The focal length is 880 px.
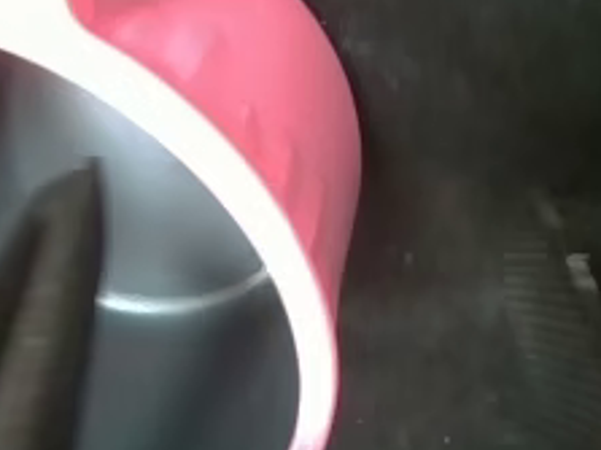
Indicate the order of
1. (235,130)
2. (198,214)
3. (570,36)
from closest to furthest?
1. (235,130)
2. (570,36)
3. (198,214)

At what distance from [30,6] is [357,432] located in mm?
121

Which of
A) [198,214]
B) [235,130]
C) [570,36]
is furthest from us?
[198,214]

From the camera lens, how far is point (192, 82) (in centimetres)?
8.6

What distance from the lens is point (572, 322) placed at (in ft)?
0.386

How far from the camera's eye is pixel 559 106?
129 mm

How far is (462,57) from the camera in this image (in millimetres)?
127

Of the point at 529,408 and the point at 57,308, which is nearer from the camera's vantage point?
the point at 57,308

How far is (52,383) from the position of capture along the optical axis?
95 mm

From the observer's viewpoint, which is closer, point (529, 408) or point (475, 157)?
point (475, 157)

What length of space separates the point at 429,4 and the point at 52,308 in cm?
6.6

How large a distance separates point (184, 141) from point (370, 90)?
5.6 cm

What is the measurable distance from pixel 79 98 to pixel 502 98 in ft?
0.218

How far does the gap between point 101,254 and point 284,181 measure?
0.139 ft

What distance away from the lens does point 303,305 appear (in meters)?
0.091

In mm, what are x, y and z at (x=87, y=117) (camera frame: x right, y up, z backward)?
(-35, 18, -144)

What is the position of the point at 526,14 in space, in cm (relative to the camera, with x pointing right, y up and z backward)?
(3.0, 2.8, -12.2)

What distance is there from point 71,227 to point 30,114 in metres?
0.037

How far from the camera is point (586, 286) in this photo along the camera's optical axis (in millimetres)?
117

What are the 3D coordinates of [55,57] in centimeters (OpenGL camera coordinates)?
(-2.2, 1.5, -7.9)

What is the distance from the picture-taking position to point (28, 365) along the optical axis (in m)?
0.095

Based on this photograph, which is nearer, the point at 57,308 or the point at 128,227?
the point at 57,308

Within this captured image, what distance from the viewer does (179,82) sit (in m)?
0.083
